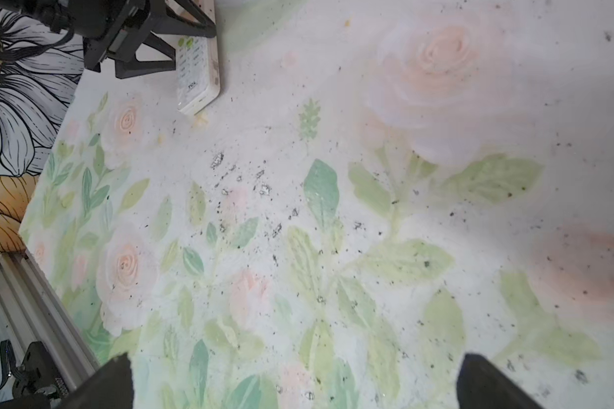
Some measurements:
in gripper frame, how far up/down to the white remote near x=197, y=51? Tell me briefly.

It's 4.6 cm up in the gripper's frame.

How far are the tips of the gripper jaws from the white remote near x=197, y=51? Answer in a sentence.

The white remote near x=197, y=51 lies roughly 33.4 cm from the fingertips.

